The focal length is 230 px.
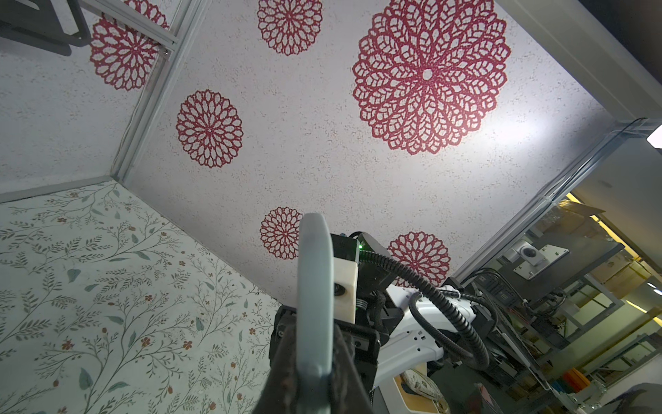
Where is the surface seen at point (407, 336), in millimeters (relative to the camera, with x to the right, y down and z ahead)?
(193, 245, 462)

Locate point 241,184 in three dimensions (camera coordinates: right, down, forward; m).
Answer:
(-0.220, -0.060, 0.731)

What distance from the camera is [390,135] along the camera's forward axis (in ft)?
2.117

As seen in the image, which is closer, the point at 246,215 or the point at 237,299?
the point at 237,299

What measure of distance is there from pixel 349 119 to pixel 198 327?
24.08 inches

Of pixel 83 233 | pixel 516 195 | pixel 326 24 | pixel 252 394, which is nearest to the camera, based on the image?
pixel 252 394

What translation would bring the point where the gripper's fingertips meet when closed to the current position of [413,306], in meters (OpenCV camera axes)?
(0.159, 0.096, 0.264)

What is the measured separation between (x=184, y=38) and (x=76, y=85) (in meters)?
0.274

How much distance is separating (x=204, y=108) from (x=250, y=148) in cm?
16.8

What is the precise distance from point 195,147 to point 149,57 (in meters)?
0.235

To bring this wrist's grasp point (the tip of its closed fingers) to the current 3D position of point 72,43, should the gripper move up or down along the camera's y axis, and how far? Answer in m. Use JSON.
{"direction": "up", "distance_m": 0.276}

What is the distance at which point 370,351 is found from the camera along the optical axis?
0.218 metres

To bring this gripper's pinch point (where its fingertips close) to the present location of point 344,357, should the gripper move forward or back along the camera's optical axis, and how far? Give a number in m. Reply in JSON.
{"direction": "back", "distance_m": 0.018}

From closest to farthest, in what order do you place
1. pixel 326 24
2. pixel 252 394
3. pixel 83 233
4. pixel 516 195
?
pixel 252 394 < pixel 83 233 < pixel 326 24 < pixel 516 195

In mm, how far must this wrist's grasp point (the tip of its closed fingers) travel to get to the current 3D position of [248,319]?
597

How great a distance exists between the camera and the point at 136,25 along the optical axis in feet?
1.648

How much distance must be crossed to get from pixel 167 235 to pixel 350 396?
2.403ft

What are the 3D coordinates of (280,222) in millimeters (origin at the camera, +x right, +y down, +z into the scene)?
(-100, 51, 749)

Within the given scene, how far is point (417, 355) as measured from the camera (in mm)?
447

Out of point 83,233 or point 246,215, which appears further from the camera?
point 246,215

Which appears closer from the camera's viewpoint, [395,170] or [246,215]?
[395,170]

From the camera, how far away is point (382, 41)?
589mm

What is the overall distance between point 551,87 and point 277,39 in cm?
70.3

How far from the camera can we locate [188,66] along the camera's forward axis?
656mm

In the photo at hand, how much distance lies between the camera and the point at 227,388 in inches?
18.10

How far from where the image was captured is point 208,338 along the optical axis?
512mm

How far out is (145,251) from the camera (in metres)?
0.580
